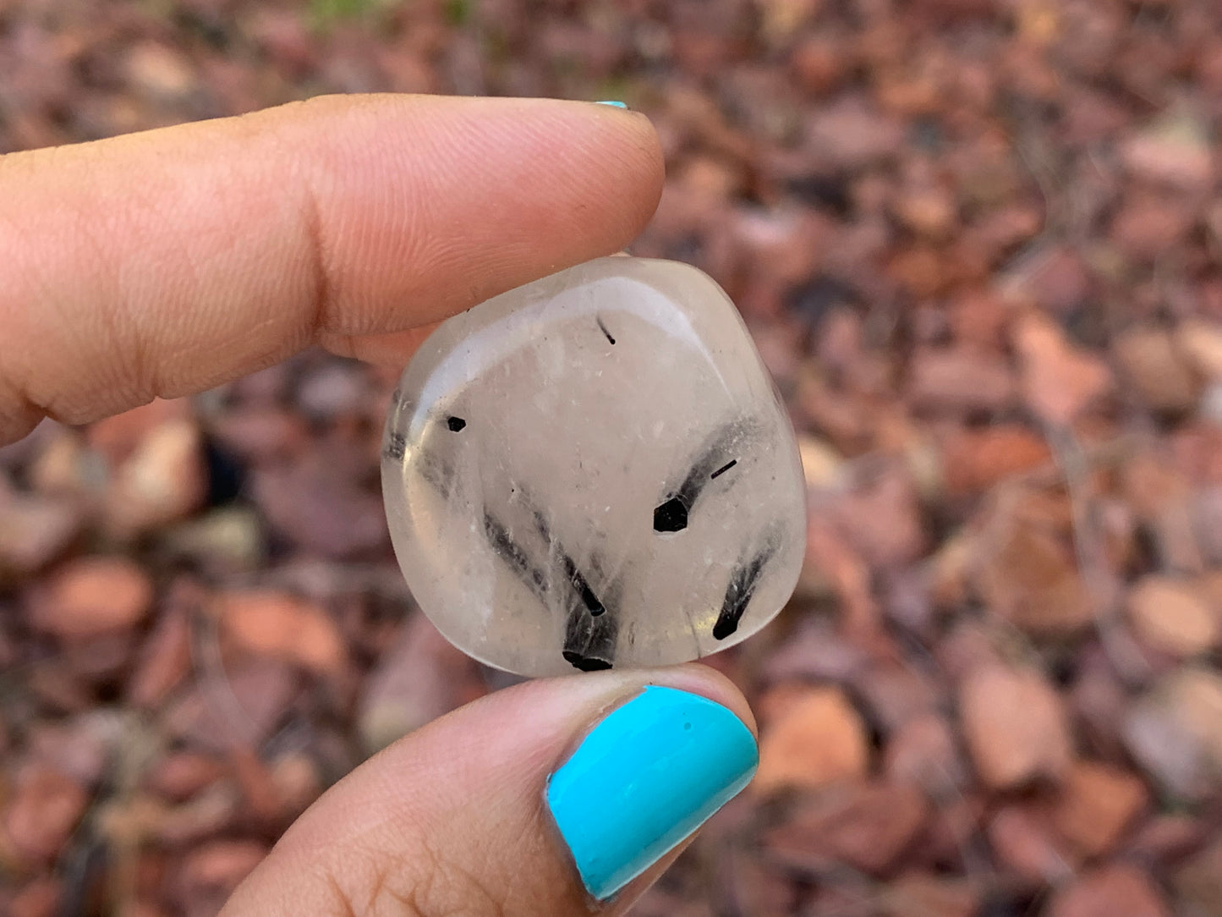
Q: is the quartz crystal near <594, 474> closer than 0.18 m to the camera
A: yes
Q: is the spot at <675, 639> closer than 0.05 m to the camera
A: no
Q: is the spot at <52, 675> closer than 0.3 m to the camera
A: yes
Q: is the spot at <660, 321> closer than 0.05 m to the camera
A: no
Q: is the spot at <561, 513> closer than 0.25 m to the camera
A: yes
